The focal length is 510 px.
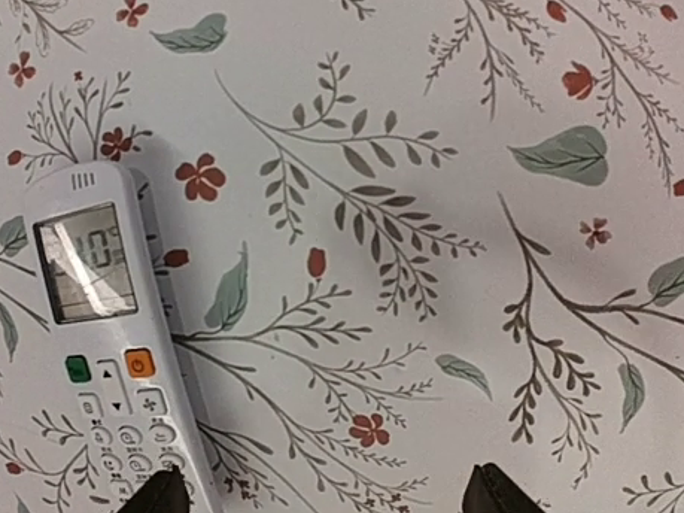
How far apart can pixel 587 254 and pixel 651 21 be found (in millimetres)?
84

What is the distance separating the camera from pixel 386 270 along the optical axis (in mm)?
163

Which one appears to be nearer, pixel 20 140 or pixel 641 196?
pixel 641 196

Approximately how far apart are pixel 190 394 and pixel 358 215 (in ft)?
0.29

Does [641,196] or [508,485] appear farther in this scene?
[641,196]

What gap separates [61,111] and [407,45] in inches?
5.05

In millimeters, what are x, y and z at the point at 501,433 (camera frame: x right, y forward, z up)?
(57, 168, -63)

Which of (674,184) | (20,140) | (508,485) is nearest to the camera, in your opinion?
(508,485)

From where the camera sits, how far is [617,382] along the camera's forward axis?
16.1 cm

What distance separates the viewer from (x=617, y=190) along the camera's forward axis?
151 mm

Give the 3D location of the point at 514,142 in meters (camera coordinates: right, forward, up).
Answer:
(0.055, 0.153, 0.036)

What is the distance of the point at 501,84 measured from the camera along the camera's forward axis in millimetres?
150

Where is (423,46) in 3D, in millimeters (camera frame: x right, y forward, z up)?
(26, 151, 66)

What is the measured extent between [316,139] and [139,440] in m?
0.12

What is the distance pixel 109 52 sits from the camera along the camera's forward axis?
16.1 cm

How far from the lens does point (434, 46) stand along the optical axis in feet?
0.49

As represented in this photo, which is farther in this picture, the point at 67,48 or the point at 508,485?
the point at 67,48

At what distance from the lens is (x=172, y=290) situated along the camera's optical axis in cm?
17.2

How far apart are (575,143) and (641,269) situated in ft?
0.16

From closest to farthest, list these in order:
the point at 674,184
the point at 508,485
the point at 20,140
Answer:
the point at 508,485
the point at 674,184
the point at 20,140

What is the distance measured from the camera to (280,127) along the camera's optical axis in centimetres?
15.9

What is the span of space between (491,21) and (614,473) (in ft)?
0.56

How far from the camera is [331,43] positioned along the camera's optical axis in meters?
0.15
